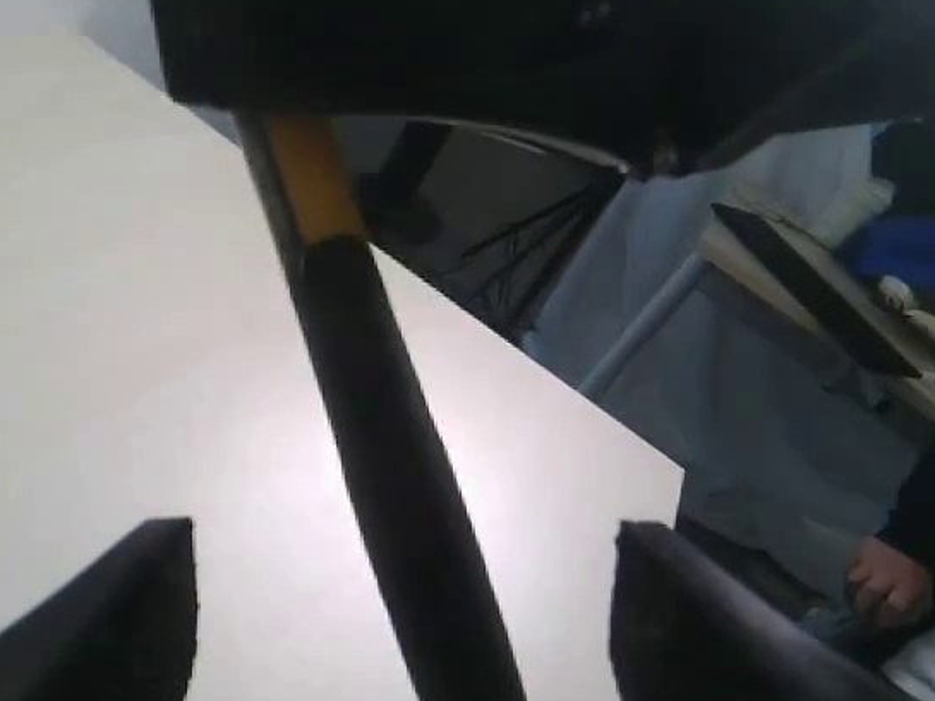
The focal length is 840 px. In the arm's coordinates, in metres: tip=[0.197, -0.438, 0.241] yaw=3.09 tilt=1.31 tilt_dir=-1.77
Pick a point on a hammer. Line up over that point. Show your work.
Hammer: pixel (390, 460)
Where the gripper would land: below the image
Error right in the image ~ -0.019 m
Error up in the image ~ -0.008 m (as if seen from straight overhead; perspective puts the point's pixel above the landing spot)
Image right, in the arm's axes = (cos(yaw), sin(yaw)) = (cos(3.09), sin(3.09)) = (-0.999, 0.052)
Image up, in the arm's axes = (-sin(yaw), cos(yaw)) = (-0.052, -0.999)
Move = error right * image right + error up * image up = -0.019 * (-0.999, 0.052) + (-0.008) * (-0.052, -0.999) = (0.019, 0.007) m
Goal = tip + move = (0.197, -0.438) + (0.019, 0.007) = (0.216, -0.431) m
Length of the move = sqrt(0.019**2 + 0.007**2) = 0.02025 m
Already lined up (within 0.02 m)? 0.02025 >= 0.02, so no
